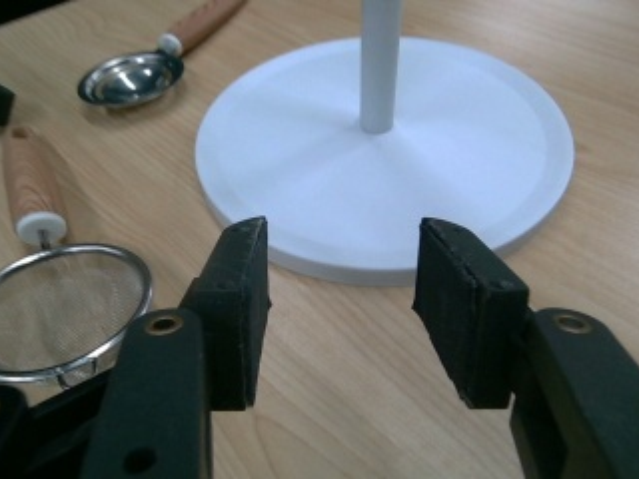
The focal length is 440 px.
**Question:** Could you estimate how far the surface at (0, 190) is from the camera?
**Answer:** Approx. 25.2 centimetres

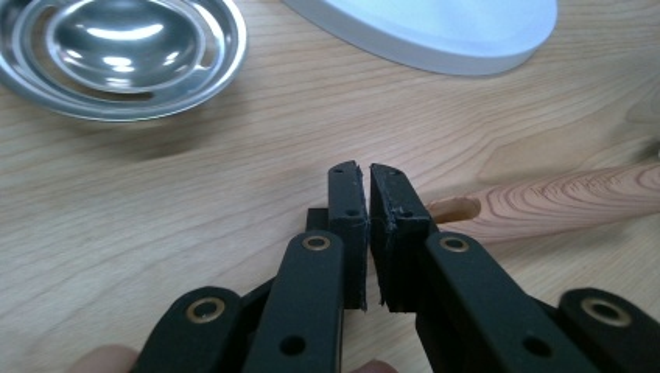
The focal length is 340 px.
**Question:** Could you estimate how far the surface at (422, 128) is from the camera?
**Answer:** Approx. 14.0 centimetres

